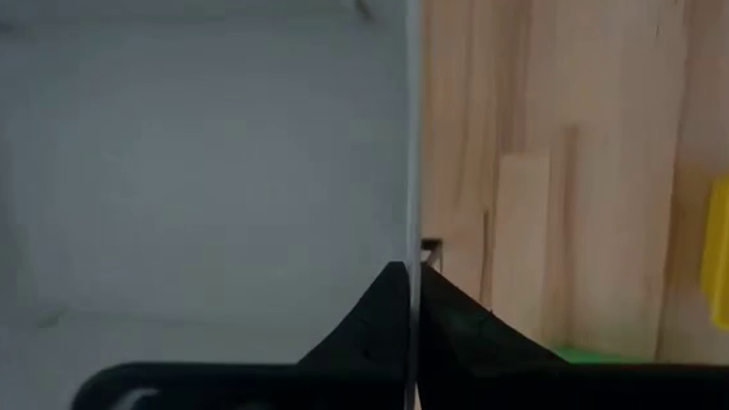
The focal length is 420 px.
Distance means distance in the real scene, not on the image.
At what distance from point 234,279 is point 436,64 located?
0.267 meters

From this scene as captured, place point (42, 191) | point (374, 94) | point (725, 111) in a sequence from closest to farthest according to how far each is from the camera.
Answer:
1. point (374, 94)
2. point (42, 191)
3. point (725, 111)

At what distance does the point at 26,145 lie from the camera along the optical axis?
0.652 ft

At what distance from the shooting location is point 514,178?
14.31 inches

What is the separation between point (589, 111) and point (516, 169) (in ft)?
0.240

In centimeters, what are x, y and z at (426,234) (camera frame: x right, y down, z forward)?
(5.8, 2.8, 39.3)

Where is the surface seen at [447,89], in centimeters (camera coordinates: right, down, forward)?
(7.3, -10.2, 37.0)

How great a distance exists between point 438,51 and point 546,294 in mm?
235

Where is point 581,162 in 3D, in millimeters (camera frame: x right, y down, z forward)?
(181, -36, 346)

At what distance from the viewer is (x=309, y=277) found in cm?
18.8

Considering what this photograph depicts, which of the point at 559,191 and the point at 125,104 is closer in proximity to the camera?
the point at 125,104

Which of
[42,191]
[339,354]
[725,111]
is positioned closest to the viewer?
[339,354]

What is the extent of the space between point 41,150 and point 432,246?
29.5 cm

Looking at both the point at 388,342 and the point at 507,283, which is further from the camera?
the point at 507,283

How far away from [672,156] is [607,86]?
0.076m

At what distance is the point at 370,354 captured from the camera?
2.37 inches

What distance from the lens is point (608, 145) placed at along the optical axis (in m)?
0.338

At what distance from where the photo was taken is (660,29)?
0.318m

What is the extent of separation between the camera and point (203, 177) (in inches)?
7.39

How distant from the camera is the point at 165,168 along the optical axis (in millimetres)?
190

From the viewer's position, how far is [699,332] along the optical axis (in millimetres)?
336

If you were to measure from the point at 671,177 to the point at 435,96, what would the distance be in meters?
0.201

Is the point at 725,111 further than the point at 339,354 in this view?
Yes
